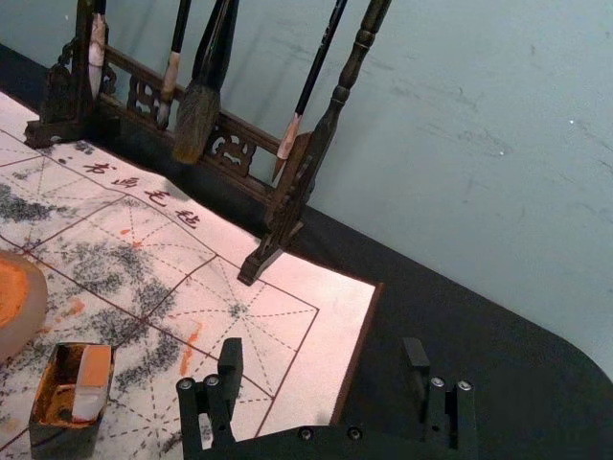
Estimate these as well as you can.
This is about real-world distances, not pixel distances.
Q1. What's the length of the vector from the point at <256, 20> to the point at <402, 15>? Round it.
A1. 15 centimeters

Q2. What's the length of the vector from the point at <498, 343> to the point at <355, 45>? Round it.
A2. 31 centimeters

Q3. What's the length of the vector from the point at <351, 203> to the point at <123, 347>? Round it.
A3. 29 centimeters

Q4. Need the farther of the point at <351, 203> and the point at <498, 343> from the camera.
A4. The point at <351, 203>

